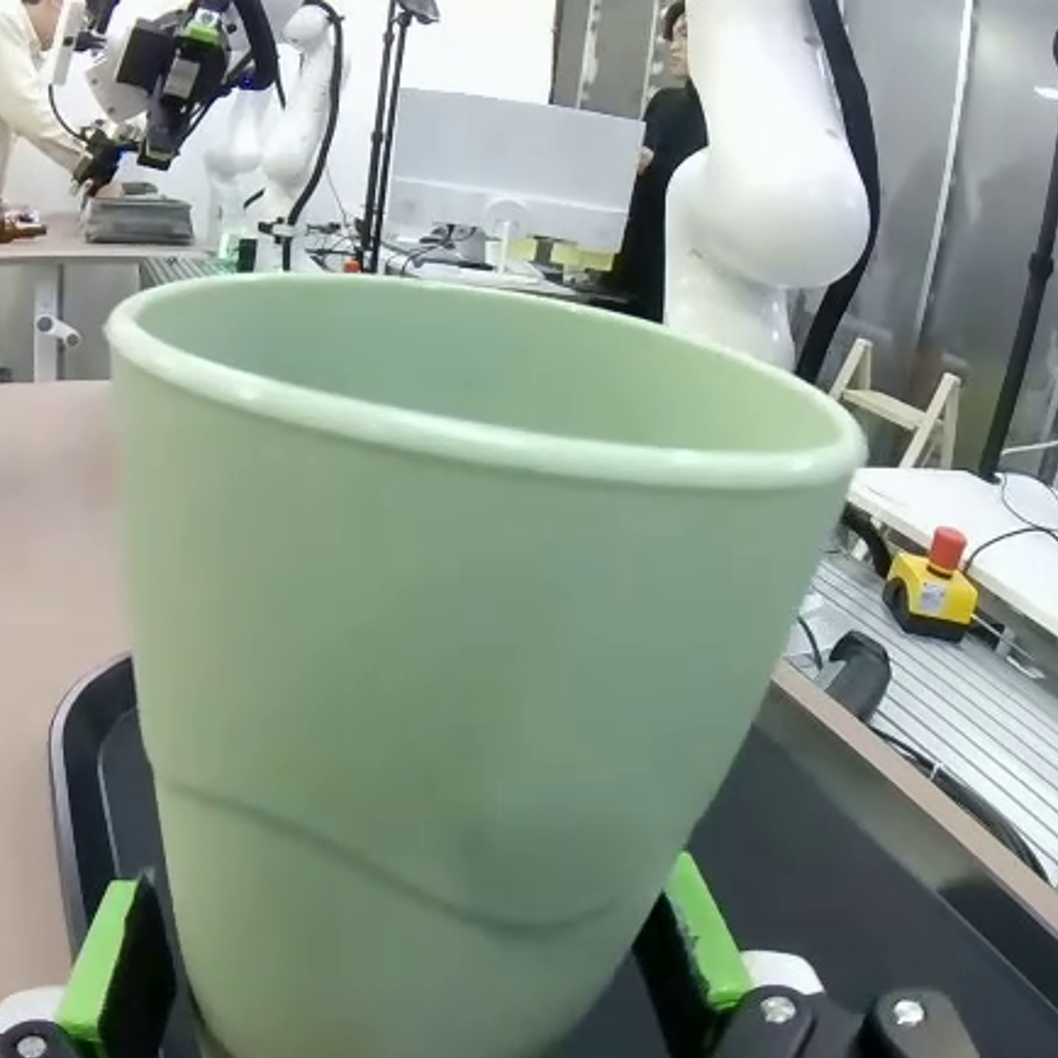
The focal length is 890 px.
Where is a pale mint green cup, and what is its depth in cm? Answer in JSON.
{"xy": [471, 549], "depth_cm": 6.6}
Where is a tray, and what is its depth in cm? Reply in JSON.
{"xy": [805, 883], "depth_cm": 24.4}
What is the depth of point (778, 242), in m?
0.52
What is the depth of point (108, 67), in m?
0.60
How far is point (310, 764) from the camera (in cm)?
8.0
